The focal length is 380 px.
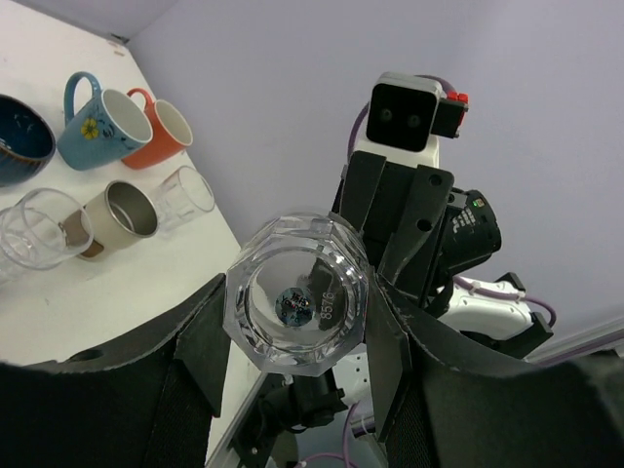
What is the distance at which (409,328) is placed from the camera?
0.290ft

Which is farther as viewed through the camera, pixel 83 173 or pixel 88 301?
pixel 83 173

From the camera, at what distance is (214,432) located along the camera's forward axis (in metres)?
0.089

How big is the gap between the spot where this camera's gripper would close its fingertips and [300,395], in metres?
0.471

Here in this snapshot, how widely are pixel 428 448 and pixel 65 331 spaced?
0.451 meters

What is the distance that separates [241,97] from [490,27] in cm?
51.8

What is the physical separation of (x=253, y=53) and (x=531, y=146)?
0.600 metres

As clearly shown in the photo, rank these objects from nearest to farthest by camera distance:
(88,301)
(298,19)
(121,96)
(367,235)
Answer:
(367,235) < (88,301) < (121,96) < (298,19)

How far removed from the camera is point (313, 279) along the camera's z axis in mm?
131

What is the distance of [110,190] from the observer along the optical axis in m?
0.455

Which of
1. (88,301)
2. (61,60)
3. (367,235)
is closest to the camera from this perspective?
(367,235)

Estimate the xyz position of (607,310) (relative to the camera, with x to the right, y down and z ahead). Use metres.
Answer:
(0.597, 0.151, 0.774)

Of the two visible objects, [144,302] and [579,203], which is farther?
[579,203]

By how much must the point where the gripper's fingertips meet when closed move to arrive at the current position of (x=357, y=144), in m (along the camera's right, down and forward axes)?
(0.035, -0.087, 0.111)

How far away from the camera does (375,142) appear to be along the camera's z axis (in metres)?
0.259

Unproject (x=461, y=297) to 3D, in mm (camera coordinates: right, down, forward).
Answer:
(153, 65, 404)

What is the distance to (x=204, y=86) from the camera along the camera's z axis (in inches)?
33.01

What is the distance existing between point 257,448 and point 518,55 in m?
0.822

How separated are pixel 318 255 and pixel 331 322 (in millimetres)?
23

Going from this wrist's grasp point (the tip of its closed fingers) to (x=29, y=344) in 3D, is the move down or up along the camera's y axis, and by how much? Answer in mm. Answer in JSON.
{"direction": "down", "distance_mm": 78}

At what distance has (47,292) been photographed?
0.396 metres

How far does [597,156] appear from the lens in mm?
722

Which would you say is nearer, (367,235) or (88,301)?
(367,235)

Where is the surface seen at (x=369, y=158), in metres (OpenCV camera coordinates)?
(0.031, -0.047, 0.229)

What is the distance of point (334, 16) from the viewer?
761mm

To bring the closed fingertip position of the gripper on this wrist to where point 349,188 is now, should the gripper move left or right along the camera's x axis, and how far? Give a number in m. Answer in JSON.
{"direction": "right", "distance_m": 0.026}

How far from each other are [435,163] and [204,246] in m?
0.543
